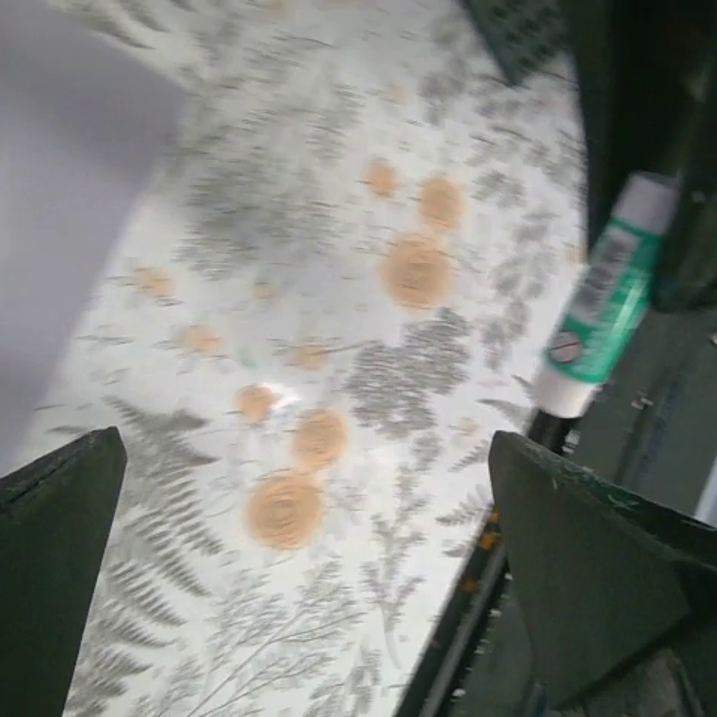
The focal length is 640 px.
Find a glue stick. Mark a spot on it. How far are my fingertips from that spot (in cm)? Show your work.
Where the fingertips would meet: pixel (301, 446), depth ≈ 14.9 cm
Glue stick: pixel (604, 309), depth ≈ 18.2 cm
Forward = object depth - fingertip depth = 18.2 - 14.9 = 3.3 cm
Right of the fingertips ≈ 8.5 cm
Down from the fingertips ≈ -3.4 cm
Straight-line distance = √(forward² + right² + down²) = √(3.3² + 8.5² + (-3.4)²) = 9.7 cm
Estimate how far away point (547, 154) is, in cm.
38.7
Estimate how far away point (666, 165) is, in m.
0.174
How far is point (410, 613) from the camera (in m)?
0.357
